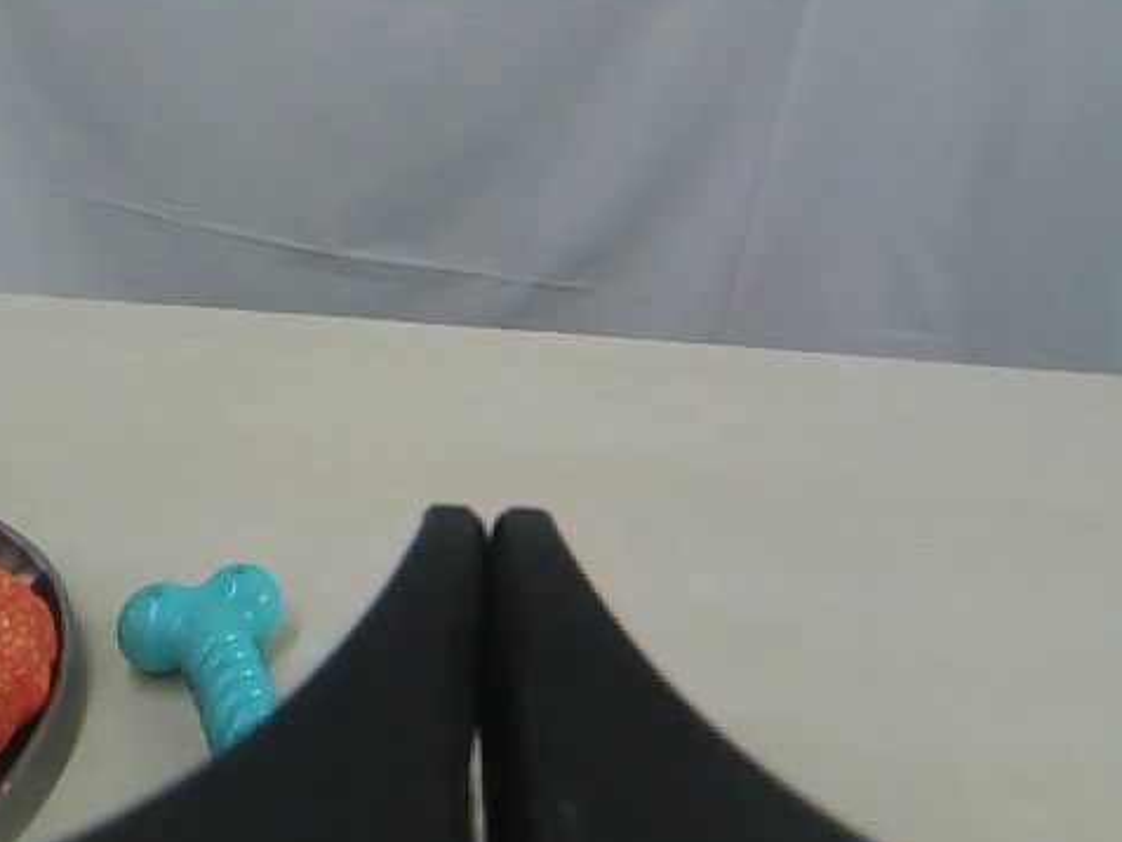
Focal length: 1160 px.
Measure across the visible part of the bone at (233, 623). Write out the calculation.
Physical size ≈ 5.2 cm
Endpoints: (180, 673), (279, 582)
Size in pixels = √((279 − 180)² + (673 − 582)²) = 134 px
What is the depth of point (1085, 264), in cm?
102.2
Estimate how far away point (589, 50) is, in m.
1.020
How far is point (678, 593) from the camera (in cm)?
48.6
